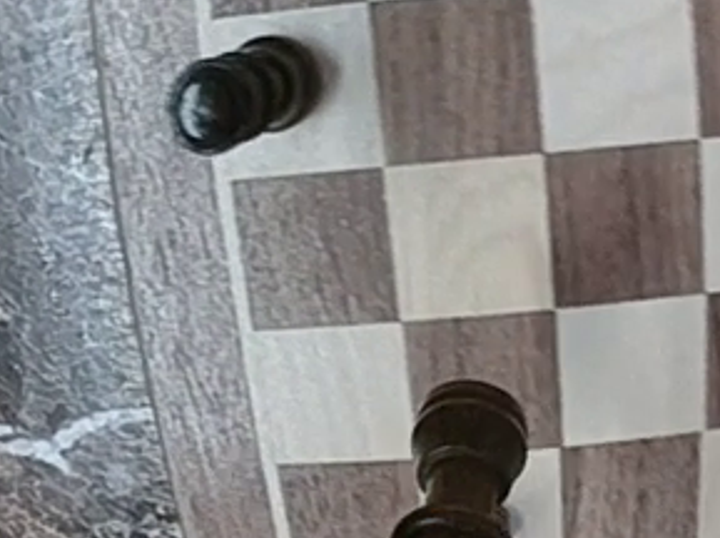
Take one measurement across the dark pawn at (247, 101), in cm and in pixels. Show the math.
Actual size ~ 1.2 cm
Edges: (229, 54), (259, 133)
Size in the image = sqrt((259 - 229)**2 + (133 - 54)**2) = 85 px
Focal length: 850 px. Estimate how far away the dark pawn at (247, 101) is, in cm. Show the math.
Distance = focal length * actual size / size in the image = 850 * 1.2 / 85 = 12.0 cm
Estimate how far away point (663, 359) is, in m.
0.164
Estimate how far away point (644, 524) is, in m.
0.171
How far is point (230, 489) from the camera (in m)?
0.173
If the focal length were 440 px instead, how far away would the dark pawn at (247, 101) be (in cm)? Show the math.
Distance = focal length * actual size / size in the image = 440 * 1.2 / 85 = 6.2 cm
